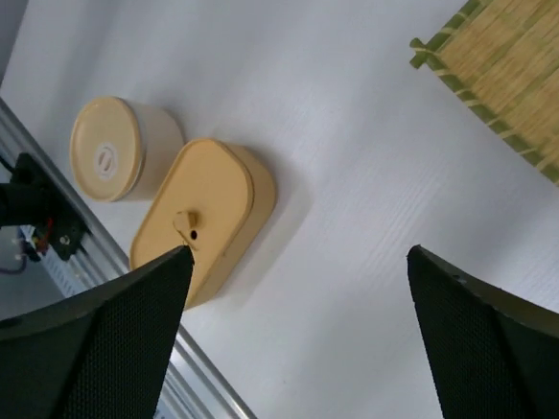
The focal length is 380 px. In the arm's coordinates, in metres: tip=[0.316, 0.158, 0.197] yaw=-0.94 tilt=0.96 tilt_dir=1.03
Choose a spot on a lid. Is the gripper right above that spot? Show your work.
Lid: pixel (105, 140)
Where the gripper would land: (407, 223)
Error right in the picture ≈ -0.307 m
Error up in the picture ≈ 0.080 m
Picture right, in the arm's axes = (cos(yaw), sin(yaw)) = (cos(-0.94), sin(-0.94)) = (0.590, -0.808)
Picture up, in the arm's axes = (-sin(yaw), cos(yaw)) = (0.808, 0.590)
Move = error right * picture right + error up * picture up = -0.307 * (0.590, -0.808) + 0.080 * (0.808, 0.590) = (-0.116, 0.295) m
Goal = tip + move = (0.316, 0.158) + (-0.116, 0.295) = (0.200, 0.453) m
Length of the move = sqrt((-0.116)^2 + 0.295^2) = 0.317 m
Lined up (within 0.02 m)? 0.317 >= 0.02, so no
